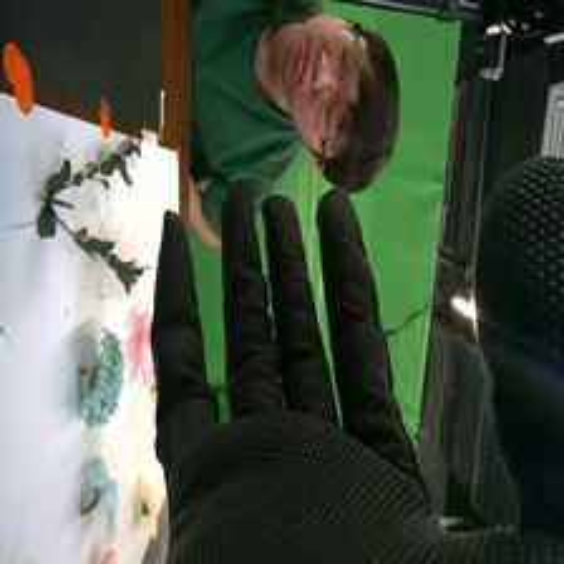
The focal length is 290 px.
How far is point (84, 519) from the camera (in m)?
0.24
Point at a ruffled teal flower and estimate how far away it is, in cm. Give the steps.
Position in the image: (101, 389)
Opposite edges: (81, 378), (122, 378)
Size in pixels = 122 - 81 = 41 px
Real size ~ 3.1 cm
Depth = focal length * real size / size in pixels = 290 * 3.1 / 41 = 21.9 cm
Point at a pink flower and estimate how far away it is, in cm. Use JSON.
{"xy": [137, 346], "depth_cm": 32.7}
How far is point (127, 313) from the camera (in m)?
0.30
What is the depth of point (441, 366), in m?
2.65
